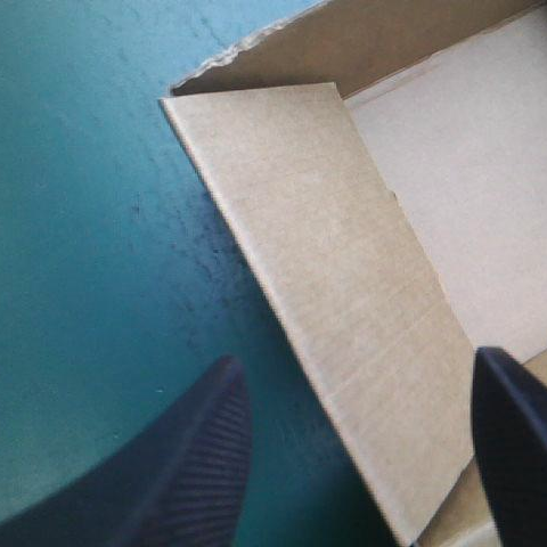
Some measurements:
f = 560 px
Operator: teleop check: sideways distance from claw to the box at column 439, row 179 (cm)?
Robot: 4.7 cm right
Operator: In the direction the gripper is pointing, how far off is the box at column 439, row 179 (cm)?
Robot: 20.5 cm
